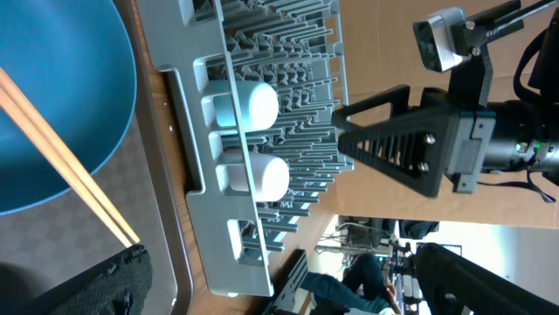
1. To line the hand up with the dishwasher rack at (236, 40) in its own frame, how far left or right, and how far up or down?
Go 7.0 centimetres left and 4.2 centimetres up.
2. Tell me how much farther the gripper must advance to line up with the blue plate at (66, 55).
Close to 17.7 centimetres.
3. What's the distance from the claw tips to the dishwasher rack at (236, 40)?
Roughly 41.0 centimetres.
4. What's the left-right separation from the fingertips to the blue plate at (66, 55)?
17.9 centimetres left, approximately.
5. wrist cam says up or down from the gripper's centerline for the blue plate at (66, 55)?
It's up.
